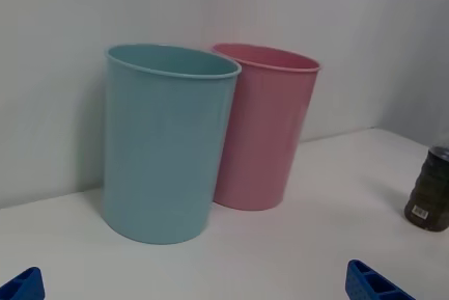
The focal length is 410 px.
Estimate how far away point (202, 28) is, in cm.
61.2
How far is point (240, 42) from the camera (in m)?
0.66
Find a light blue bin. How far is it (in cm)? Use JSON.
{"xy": [164, 148], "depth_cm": 44.8}
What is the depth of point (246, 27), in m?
0.66
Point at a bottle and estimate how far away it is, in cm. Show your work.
Location: (430, 190)
Endpoints: (426, 157), (426, 229)
Size in pixels = 229 − 157 = 72 px
Physical size ≈ 11.3 cm
Depth = focal length × physical size / size in pixels = 410 × 11.3 / 72 = 64.3 cm
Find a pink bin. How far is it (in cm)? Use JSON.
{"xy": [262, 133], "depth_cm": 55.8}
